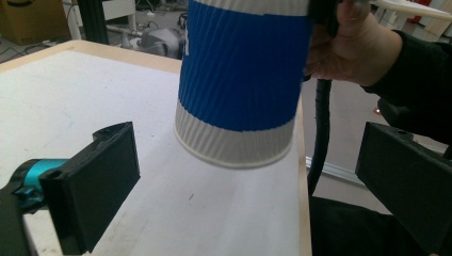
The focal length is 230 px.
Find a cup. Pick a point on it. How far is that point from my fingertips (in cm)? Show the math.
Where the fingertips would meet: pixel (245, 143), depth ~ 11.4 cm
Cup: pixel (248, 34), depth ~ 9.4 cm
Forward = object depth - fingertip depth = 9.4 - 11.4 = -2.0 cm
Right of the fingertips ~ 0.0 cm
Down from the fingertips ~ -4.5 cm
Distance = sqrt(forward**2 + right**2 + down**2) = sqrt((-2.0)**2 + 0.0**2 + (-4.5)**2) = 4.9 cm
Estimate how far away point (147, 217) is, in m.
0.218
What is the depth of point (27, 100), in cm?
34.2
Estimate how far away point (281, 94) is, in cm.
11.1
